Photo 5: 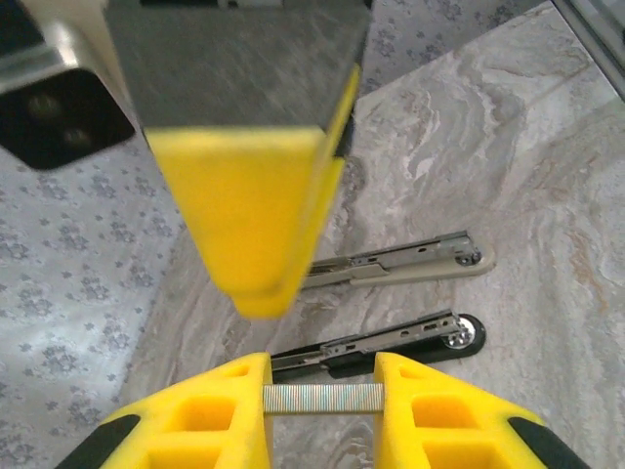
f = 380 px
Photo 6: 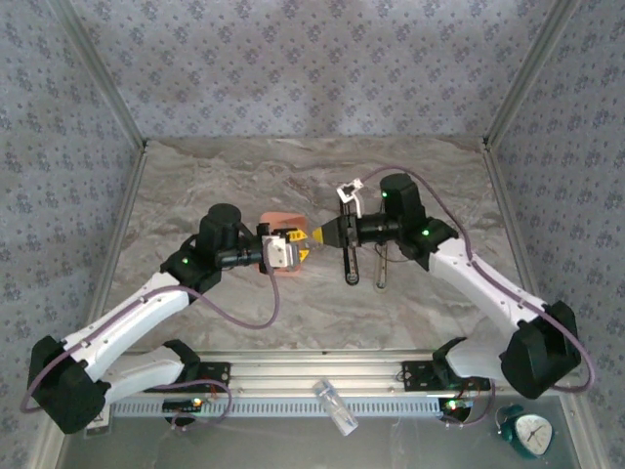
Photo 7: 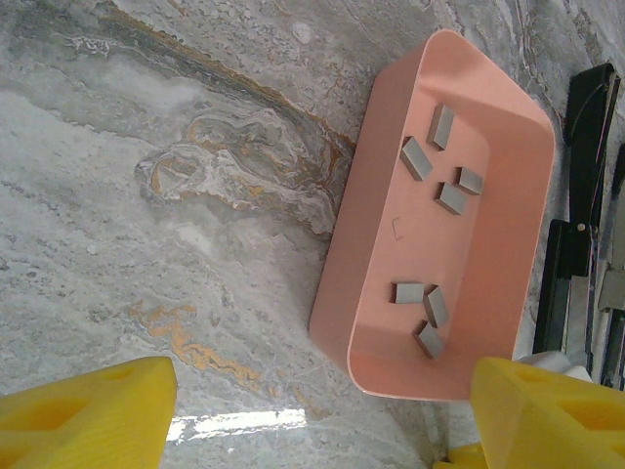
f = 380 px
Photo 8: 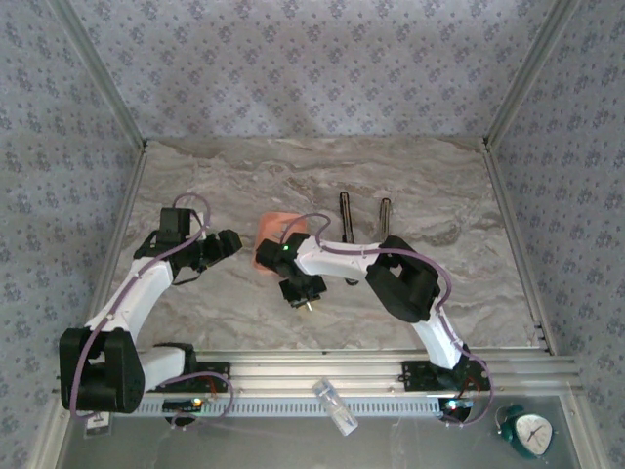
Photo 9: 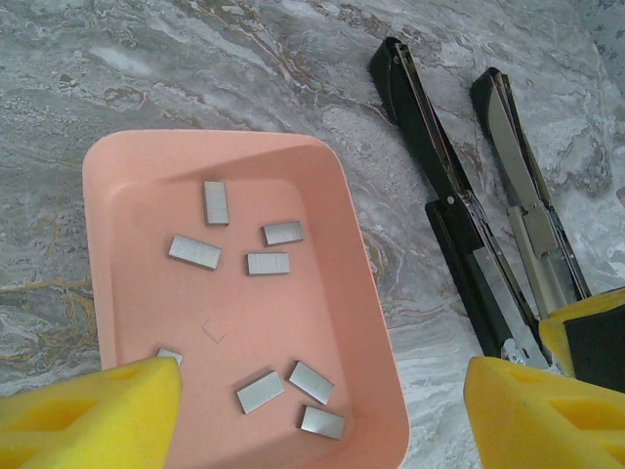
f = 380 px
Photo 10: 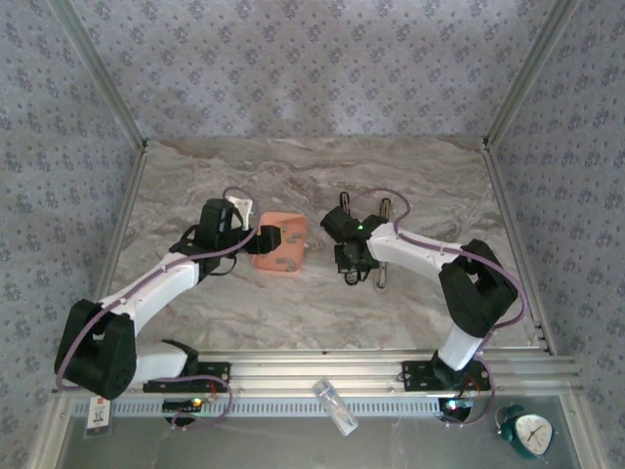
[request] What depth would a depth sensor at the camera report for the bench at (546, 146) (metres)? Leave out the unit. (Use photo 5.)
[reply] 0.390
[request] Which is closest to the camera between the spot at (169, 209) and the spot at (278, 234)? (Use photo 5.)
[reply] spot at (278, 234)
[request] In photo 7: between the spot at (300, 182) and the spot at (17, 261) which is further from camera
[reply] spot at (300, 182)
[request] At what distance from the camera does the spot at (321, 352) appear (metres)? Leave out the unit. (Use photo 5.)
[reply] 0.373
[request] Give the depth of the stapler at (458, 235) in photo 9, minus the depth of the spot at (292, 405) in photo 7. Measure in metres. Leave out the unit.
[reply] 0.088
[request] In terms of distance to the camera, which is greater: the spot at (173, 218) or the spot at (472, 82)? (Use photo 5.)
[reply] spot at (173, 218)
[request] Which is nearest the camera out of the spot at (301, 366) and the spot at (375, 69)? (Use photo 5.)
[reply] spot at (301, 366)
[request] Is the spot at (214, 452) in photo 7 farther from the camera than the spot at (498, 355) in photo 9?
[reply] No
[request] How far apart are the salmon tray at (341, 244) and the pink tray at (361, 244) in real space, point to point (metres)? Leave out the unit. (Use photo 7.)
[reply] 0.019
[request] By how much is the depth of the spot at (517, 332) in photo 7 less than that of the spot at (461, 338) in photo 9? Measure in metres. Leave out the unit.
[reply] 0.048
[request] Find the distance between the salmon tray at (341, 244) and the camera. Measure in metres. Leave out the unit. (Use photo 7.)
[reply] 0.195
